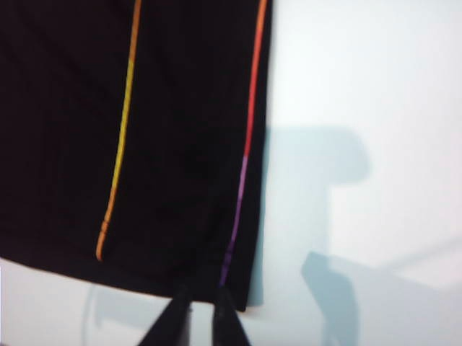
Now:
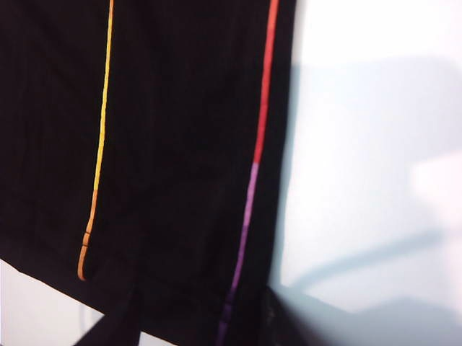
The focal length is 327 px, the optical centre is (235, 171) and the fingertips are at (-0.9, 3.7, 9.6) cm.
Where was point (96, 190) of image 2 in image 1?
[114, 188]
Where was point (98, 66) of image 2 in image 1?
[117, 93]
